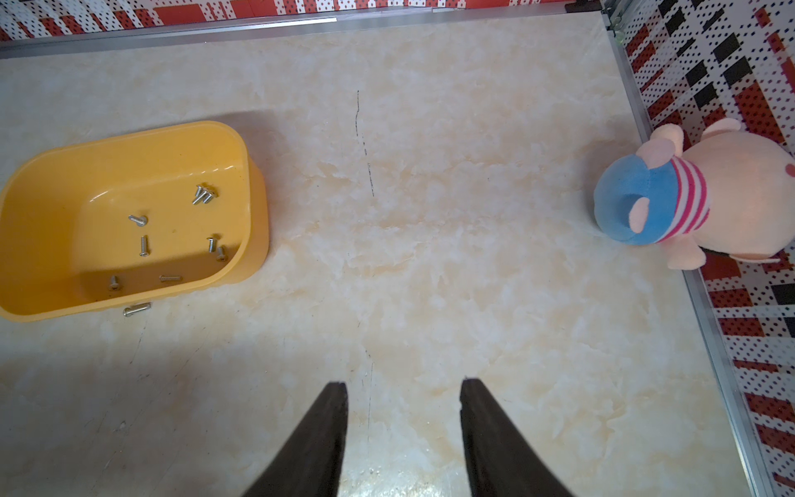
Would you say the plush toy at [696, 193] is less than 6.8 inches from the gripper's fingertips? Return a boolean.
false

